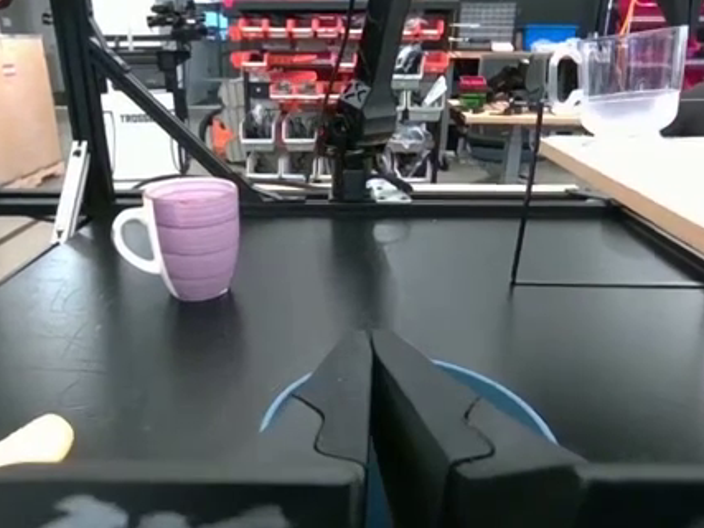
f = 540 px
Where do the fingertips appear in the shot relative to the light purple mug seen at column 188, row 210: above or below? below
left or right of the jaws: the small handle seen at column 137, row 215 left
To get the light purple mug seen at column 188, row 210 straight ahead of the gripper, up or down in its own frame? down
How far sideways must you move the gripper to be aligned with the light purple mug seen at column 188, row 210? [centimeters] left 12.4
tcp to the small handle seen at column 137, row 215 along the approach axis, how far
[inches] 15.3
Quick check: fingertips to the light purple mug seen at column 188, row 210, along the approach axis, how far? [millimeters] 364
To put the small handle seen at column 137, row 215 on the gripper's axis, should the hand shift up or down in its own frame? down
